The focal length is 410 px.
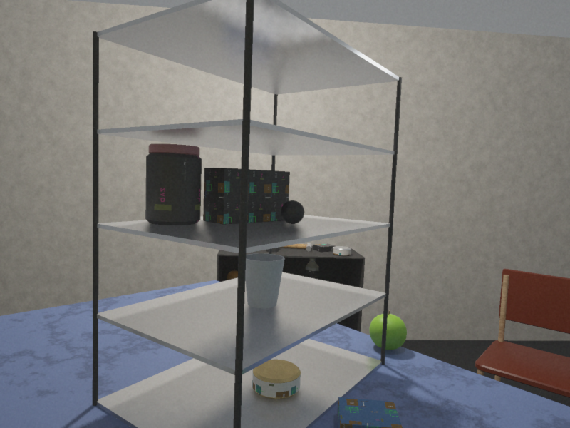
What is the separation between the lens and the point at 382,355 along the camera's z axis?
850mm

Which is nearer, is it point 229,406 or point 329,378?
point 229,406

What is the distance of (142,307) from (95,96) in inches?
13.63

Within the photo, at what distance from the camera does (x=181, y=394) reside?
69.2cm

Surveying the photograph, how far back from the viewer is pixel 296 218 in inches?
28.59

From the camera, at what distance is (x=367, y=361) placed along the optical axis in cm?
85.1

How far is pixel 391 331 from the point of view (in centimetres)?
89.9

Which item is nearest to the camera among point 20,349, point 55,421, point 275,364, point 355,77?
point 55,421

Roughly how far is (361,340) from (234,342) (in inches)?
19.95

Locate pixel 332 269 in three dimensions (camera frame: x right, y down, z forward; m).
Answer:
(0.254, 0.300, 2.192)

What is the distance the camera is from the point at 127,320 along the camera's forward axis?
2.057ft

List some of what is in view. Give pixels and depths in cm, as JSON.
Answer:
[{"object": "jar", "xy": [173, 184], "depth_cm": 64.4}, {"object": "ball", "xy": [292, 212], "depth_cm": 72.2}, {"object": "cup", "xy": [263, 279], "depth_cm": 70.0}, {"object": "can", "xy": [276, 379], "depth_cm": 68.6}]

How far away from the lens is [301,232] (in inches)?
24.50

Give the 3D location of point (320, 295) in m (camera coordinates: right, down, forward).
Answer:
(0.069, 0.161, 0.806)

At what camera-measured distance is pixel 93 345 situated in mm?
652

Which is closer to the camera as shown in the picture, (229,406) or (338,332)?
(229,406)

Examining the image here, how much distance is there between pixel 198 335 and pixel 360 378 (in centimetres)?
35.8

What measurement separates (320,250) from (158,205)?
1.405 meters
